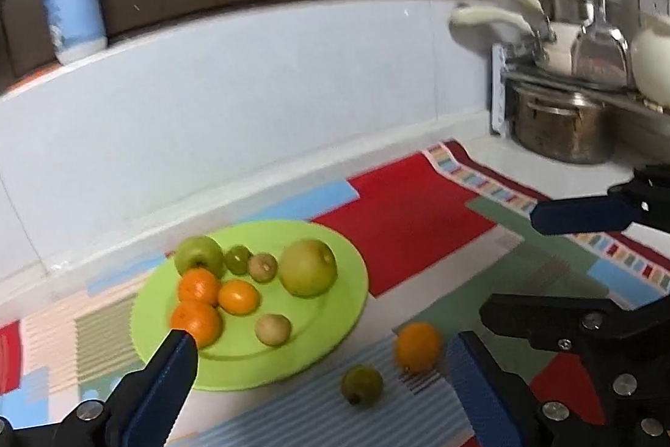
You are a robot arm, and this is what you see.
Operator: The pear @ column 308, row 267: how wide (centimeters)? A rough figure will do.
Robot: 5
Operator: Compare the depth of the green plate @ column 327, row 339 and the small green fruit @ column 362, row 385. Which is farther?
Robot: green plate
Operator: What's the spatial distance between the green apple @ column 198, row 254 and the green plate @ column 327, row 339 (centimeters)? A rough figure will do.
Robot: 15
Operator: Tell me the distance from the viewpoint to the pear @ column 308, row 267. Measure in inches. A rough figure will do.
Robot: 12
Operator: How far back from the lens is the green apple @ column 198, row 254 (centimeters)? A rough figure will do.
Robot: 34
